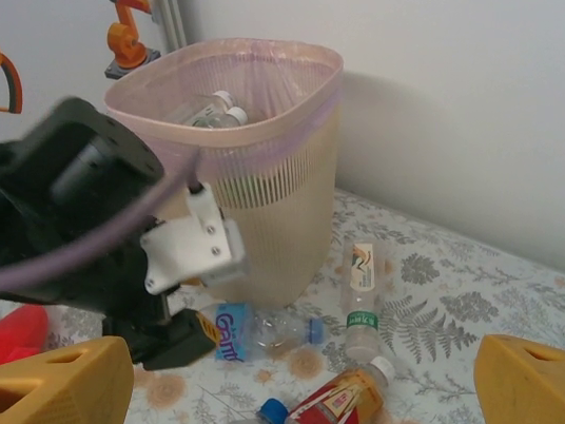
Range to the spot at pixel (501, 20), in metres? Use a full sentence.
In this image, the depth of the spot at pixel (501, 20) is roughly 0.514 metres.
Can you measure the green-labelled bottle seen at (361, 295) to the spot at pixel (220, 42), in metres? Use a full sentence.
distance from the green-labelled bottle seen at (361, 295) to the spot at pixel (220, 42) is roughly 0.403 metres
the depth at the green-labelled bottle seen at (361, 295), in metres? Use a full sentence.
Seen from the camera, the green-labelled bottle seen at (361, 295) lies at a depth of 0.531 metres.
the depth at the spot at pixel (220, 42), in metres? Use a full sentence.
The camera sees the spot at pixel (220, 42) at a depth of 0.594 metres.
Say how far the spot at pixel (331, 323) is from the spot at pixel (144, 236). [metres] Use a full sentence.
The distance of the spot at pixel (331, 323) from the spot at pixel (144, 236) is about 0.337 metres.
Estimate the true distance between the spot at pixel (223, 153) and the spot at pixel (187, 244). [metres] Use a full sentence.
Measured point to point, the spot at pixel (223, 153) and the spot at pixel (187, 244) are 0.122 metres apart.
